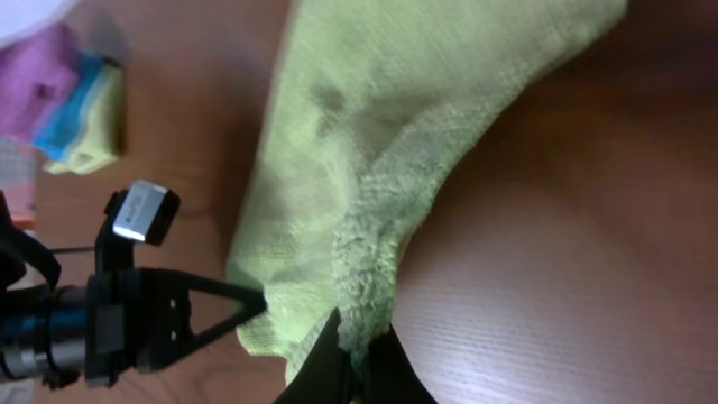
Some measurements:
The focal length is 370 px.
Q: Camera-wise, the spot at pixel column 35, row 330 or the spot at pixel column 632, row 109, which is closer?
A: The spot at pixel column 632, row 109.
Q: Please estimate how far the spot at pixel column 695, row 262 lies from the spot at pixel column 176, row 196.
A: 31.5 cm.
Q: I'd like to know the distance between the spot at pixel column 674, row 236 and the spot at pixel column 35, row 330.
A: 36.1 cm.
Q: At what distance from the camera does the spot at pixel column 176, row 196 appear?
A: 27.9 cm.
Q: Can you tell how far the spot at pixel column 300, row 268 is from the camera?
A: 28.5 cm.
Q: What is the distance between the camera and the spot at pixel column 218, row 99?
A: 38.3 cm.
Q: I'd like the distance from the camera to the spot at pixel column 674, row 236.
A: 16.8 cm.
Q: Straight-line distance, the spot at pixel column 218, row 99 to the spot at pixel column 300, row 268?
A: 21.3 cm.
